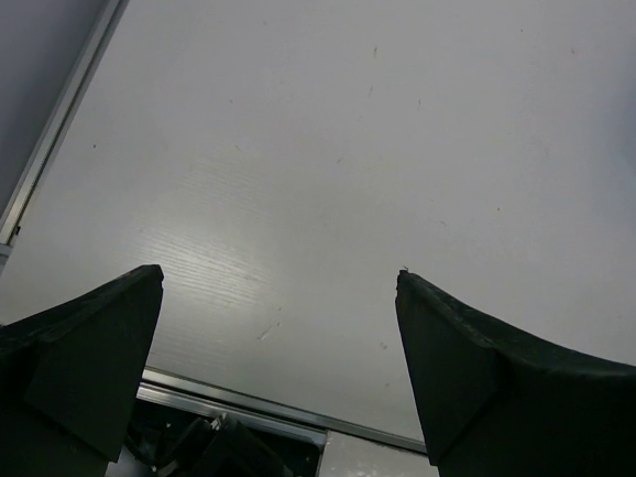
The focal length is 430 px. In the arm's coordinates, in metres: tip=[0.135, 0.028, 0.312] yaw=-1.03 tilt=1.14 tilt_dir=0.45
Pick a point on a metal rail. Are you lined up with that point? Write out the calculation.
Metal rail: at (57, 127)
Where the gripper would land if it went straight down: (231, 319)
Gap right in the image ≈ -0.194 m
Gap up in the image ≈ 0.199 m
Image right, in the arm's axes = (cos(yaw), sin(yaw)) = (cos(-1.03), sin(-1.03)) = (0.515, -0.857)
Image up, in the arm's axes = (-sin(yaw), cos(yaw)) = (0.857, 0.515)
Move = gap right × image right + gap up × image up = -0.194 × (0.515, -0.857) + 0.199 × (0.857, 0.515) = (0.071, 0.269) m
Goal = tip + move = (0.135, 0.028) + (0.071, 0.269) = (0.206, 0.297) m
Length of the move = √(0.071² + 0.269²) = 0.278 m
Lined up (within 0.02 m)? 0.278 ≥ 0.02, so no
